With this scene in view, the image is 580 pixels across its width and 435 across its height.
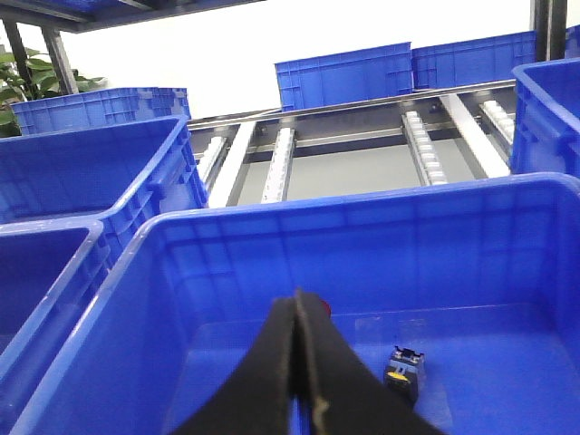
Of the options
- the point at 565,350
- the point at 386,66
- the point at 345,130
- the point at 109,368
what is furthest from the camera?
the point at 386,66

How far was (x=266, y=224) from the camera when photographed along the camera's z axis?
458 mm

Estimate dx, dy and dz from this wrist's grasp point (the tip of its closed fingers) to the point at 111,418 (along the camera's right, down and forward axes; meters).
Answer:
(-0.146, 0.135, 0.239)

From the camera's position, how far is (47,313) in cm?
37.6

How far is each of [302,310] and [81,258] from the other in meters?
0.387

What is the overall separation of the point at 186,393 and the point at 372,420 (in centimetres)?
45.2

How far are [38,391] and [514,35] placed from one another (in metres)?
1.713

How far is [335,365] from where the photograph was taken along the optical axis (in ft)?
0.263

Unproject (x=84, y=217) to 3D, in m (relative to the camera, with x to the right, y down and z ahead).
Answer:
(-0.233, 0.011, 0.499)

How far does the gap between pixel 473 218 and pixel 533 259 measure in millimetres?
83

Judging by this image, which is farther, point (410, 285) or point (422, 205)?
point (410, 285)

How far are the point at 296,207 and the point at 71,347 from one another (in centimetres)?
22.8

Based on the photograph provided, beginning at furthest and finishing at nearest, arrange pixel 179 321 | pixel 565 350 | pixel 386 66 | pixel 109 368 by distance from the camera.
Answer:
1. pixel 386 66
2. pixel 179 321
3. pixel 565 350
4. pixel 109 368

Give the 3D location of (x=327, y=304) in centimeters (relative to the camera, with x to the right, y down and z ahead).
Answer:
(3.9, 11.0, 50.9)

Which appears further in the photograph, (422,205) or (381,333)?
(381,333)

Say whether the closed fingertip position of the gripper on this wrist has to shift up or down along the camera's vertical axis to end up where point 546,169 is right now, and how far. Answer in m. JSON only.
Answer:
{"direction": "up", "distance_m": 0.083}

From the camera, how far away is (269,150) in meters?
1.061

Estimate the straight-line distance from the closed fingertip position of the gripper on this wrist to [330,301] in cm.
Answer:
40.0

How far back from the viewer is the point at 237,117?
1.205m

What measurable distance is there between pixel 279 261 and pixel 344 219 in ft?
0.292

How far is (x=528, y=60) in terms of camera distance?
1564mm

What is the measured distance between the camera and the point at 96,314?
360mm

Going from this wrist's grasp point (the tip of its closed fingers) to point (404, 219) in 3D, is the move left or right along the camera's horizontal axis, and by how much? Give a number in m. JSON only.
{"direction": "right", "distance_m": 0.110}

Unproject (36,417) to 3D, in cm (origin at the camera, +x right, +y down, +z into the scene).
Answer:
(-16.3, 13.3, 28.5)

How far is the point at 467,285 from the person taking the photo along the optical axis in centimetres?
48.2

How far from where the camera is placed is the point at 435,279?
480mm

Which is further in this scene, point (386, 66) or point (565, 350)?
point (386, 66)
